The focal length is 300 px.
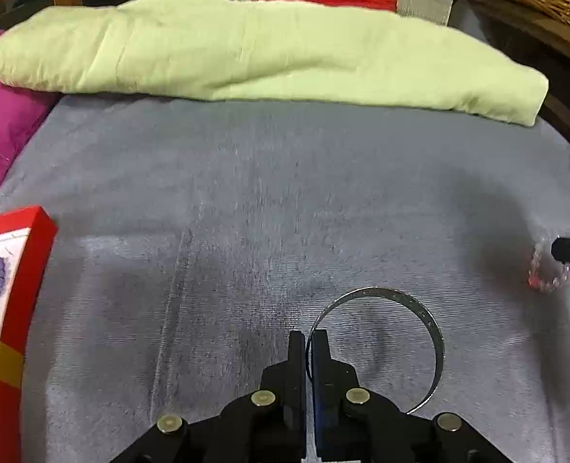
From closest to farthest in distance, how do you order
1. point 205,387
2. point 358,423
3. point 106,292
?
point 358,423 → point 205,387 → point 106,292

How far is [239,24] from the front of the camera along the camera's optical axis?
0.974 ft

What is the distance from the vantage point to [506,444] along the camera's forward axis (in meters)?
0.104

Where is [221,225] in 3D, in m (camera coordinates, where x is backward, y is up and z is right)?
(-0.210, 0.005, -0.045)

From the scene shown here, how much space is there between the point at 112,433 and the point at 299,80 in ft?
1.247

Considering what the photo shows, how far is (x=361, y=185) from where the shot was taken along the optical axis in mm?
236

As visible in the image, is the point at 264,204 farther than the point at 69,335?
Yes

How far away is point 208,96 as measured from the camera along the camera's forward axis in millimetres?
334

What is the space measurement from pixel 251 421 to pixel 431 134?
13.28 inches

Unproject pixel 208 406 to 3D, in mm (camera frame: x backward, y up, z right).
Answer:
(-132, -90, -42)

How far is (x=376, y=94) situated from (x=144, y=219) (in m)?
0.299

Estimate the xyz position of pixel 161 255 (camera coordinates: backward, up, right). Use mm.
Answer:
(-194, -15, -86)

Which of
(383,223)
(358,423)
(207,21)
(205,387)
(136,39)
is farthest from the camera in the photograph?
(207,21)

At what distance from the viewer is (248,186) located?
9.26 inches

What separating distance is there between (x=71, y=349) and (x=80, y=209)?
132 millimetres

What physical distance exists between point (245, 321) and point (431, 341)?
4.39 inches

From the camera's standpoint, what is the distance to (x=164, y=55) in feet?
0.925

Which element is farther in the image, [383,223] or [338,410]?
[383,223]

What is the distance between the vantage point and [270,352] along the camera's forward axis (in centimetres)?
15.2

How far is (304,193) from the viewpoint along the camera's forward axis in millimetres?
229

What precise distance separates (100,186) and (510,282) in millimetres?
362

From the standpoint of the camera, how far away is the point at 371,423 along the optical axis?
0.203ft

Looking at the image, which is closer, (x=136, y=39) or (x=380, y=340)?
(x=380, y=340)
